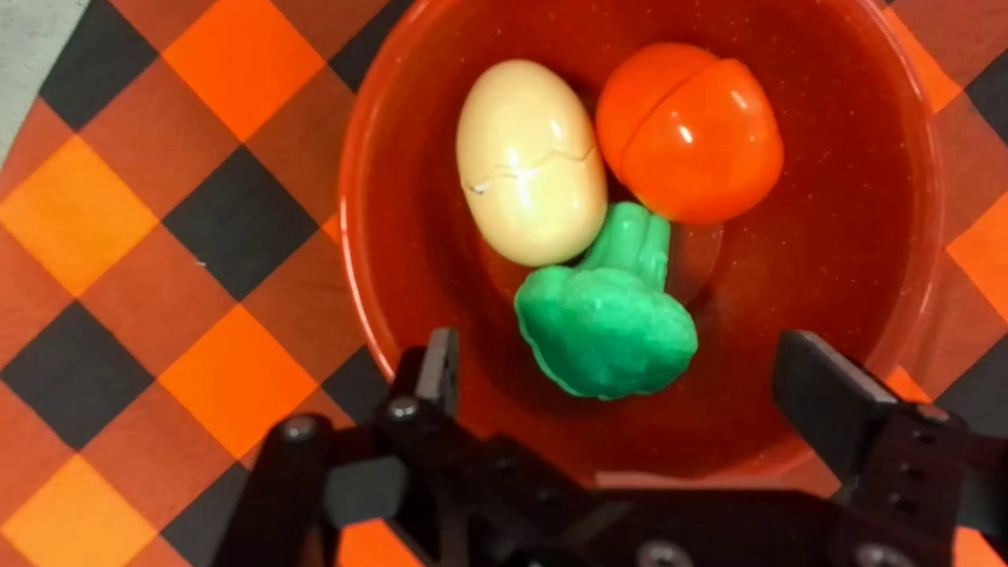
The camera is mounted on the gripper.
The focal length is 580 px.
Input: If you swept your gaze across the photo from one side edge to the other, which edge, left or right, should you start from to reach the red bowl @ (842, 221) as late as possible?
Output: Left
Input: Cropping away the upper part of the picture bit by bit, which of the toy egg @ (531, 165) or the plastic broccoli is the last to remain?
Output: The plastic broccoli
